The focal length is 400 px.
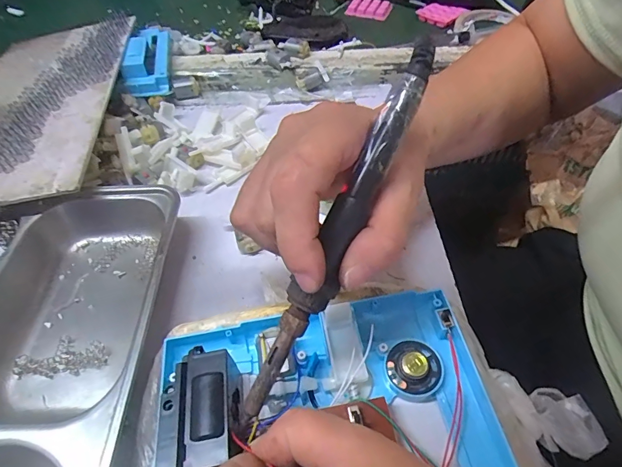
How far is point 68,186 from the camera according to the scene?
276 millimetres

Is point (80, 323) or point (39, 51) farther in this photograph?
point (39, 51)

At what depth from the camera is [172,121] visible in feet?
1.319

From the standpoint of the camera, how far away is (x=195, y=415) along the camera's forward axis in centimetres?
17.4

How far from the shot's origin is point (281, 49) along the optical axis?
459 millimetres

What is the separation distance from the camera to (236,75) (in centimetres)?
45.7

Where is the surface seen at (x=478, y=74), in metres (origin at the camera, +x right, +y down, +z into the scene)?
(0.123, -0.116, 0.291)

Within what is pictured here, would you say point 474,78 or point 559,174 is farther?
point 559,174

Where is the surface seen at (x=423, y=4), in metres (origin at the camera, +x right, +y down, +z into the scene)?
(0.164, -0.333, 0.579)

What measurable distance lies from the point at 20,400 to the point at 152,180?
0.184m

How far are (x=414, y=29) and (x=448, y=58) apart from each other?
0.129 meters

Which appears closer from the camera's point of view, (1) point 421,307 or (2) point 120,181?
(1) point 421,307

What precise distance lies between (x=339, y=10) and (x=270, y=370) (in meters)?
0.556

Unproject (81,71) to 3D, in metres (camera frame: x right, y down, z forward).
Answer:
(-0.221, -0.156, 0.382)

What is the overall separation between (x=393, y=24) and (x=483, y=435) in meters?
0.534

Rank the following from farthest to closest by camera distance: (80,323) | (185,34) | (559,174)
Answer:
1. (559,174)
2. (185,34)
3. (80,323)

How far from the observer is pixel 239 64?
18.13 inches

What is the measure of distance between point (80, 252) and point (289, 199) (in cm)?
23.4

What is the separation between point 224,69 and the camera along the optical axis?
1.490 feet

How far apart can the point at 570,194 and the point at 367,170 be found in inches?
27.89

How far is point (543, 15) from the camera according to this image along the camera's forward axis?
31.3 cm

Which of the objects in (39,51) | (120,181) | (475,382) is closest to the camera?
(475,382)

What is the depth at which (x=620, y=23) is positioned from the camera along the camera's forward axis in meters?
0.244
